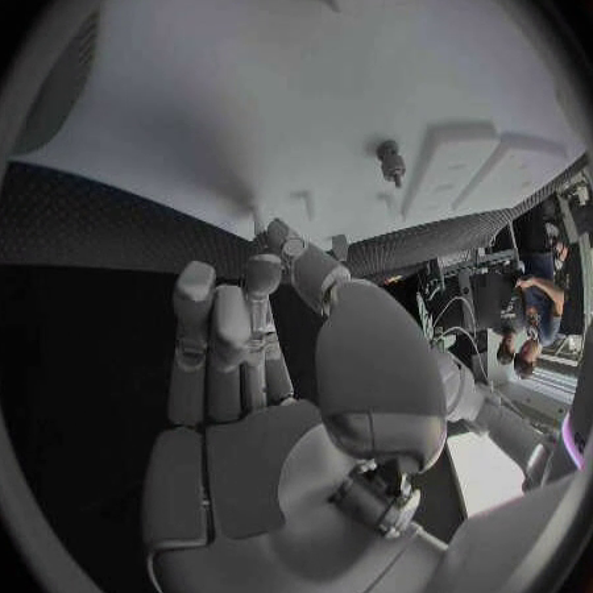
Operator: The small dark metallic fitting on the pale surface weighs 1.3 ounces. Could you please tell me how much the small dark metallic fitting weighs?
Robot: 1.3 ounces
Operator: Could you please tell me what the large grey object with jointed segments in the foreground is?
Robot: It is a robotic hand with jointed fingers.
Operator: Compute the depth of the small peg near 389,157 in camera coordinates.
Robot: 3.2 in
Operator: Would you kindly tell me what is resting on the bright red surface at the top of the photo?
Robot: The surface at the top is actually white or pale grey rather than red, and a small dark metallic fitting is on it.
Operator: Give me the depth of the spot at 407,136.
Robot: 2.9 in
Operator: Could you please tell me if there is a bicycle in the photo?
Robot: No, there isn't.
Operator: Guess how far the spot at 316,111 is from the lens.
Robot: 2.5 in
